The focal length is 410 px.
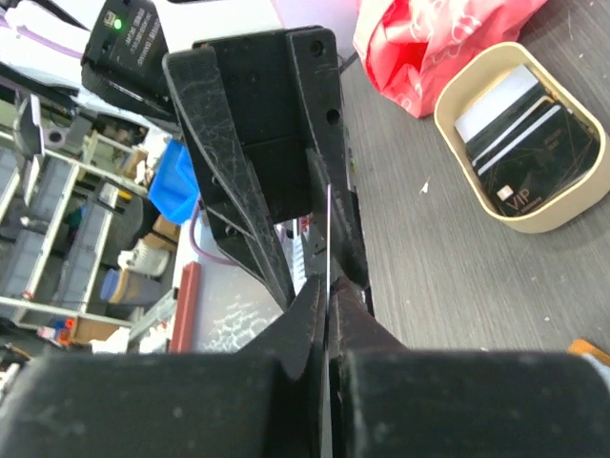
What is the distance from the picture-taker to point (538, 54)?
390 millimetres

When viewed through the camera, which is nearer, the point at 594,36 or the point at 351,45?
the point at 594,36

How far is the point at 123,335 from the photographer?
3.546 ft

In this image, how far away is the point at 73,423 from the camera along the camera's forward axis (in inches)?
1.24

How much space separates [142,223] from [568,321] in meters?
2.336

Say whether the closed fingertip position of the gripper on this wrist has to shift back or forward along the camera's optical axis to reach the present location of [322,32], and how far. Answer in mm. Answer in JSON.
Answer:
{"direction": "forward", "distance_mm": 44}

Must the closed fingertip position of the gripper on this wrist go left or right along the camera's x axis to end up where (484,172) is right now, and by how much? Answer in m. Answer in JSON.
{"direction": "right", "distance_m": 0.148}

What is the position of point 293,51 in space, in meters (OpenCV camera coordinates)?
(-0.005, -0.082, 0.193)

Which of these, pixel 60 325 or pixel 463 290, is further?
pixel 60 325

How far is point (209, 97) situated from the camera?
0.602 feet

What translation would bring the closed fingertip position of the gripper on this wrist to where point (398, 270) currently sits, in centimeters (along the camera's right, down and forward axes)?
(9.5, 2.6, 29.7)

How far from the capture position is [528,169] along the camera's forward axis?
322 millimetres

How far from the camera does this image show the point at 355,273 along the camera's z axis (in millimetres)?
191

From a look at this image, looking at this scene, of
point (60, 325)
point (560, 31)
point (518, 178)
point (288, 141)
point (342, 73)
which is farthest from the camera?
point (60, 325)

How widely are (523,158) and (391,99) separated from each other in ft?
0.820

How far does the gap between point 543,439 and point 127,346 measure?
1.158 meters

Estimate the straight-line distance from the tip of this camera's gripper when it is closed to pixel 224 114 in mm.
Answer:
90

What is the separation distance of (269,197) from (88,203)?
4.458 m

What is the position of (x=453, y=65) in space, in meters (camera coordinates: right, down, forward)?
(0.161, -0.177, 0.435)

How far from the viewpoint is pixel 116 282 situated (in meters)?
3.704

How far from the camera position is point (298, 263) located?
23.30 inches

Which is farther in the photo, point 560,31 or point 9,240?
point 9,240

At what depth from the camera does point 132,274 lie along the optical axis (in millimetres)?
3620

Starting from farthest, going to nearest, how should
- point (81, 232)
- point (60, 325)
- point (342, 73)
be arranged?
point (81, 232) > point (60, 325) > point (342, 73)

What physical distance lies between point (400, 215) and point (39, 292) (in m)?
4.065

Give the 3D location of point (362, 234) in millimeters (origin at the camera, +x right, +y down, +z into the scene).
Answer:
(74, 7, 522)

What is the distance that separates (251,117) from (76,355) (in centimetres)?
18.5
